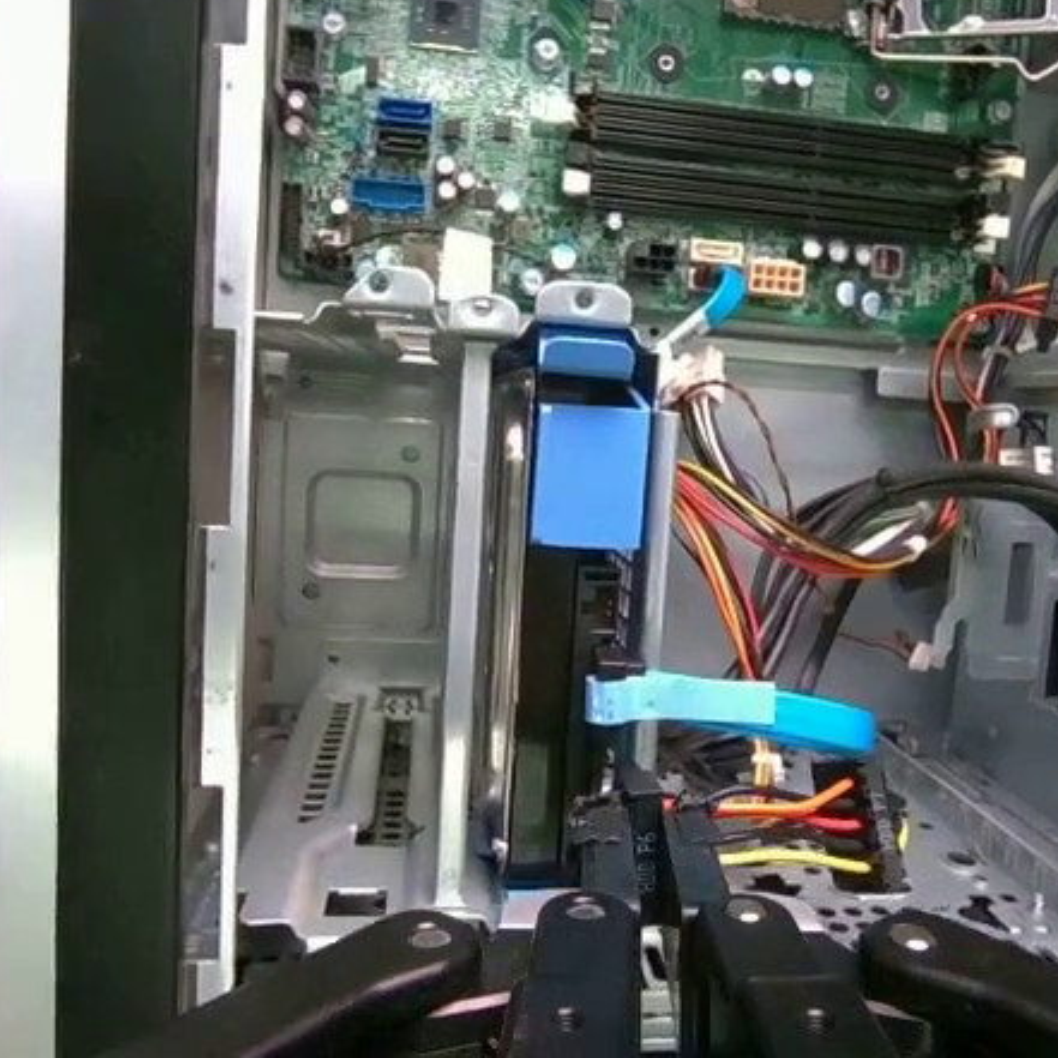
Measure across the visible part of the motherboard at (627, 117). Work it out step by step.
True size ≈ 24.6 cm
Edge pixels: (280, 110), (1012, 126)
Size in the image = √((1012 - 280)² + (126 - 110)²) = 732 px
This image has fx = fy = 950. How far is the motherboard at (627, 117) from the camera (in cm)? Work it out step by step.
Distance from the camera = focal length · true size / size in the image = 950 · 24.6 / 732 = 31.9 cm
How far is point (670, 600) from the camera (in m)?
0.34
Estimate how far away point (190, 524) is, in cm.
15.0
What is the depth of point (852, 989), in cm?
9.3
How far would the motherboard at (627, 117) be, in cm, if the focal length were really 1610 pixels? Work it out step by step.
Distance from the camera = focal length · true size / size in the image = 1610 · 24.6 / 732 = 54.1 cm
